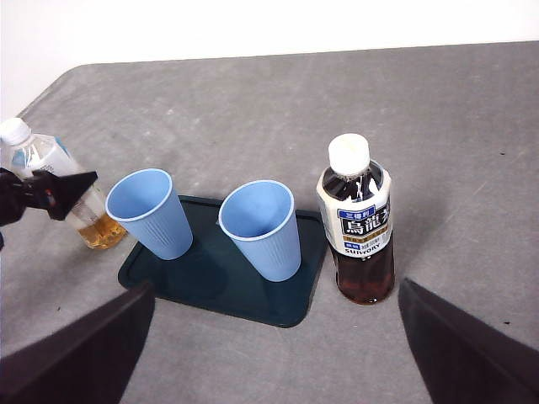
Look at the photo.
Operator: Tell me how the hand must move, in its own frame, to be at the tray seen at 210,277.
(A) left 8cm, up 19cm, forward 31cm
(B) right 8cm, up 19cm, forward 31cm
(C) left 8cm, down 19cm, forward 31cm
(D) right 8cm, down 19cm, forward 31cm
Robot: (C)
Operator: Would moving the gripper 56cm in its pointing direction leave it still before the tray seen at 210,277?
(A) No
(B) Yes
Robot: (A)
